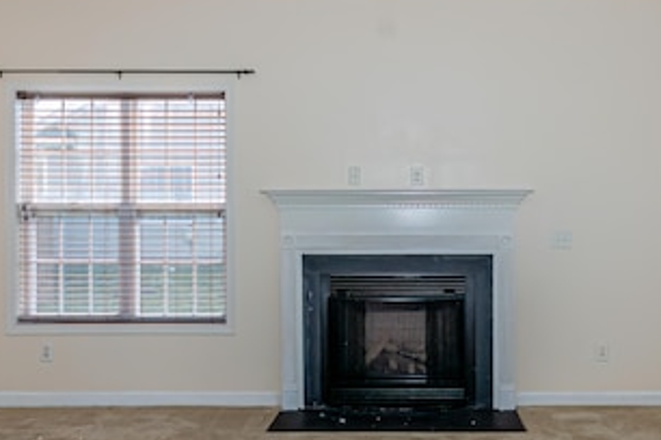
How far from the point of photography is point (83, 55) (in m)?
4.68

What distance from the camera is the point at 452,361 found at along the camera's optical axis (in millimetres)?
4240

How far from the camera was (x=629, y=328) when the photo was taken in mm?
4124

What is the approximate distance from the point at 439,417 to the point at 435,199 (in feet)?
4.29

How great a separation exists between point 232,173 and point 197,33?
0.92m

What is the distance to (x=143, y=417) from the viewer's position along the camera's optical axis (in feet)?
14.7

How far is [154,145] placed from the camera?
15.3ft

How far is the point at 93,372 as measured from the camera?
476 cm

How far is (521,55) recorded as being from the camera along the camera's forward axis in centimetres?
419

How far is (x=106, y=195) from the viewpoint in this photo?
473 cm

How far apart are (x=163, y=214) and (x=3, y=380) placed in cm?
144

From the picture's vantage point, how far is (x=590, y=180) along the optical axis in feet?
13.6

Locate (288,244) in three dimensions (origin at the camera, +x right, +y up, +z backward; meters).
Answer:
(-0.23, -0.15, -4.42)

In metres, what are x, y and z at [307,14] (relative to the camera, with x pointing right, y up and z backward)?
(-0.12, 1.31, -4.44)

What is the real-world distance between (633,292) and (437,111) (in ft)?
5.59

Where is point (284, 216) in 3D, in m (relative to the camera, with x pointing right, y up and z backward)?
(-0.26, 0.02, -4.43)

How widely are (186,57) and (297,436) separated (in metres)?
2.42

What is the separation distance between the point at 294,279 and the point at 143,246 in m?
1.01
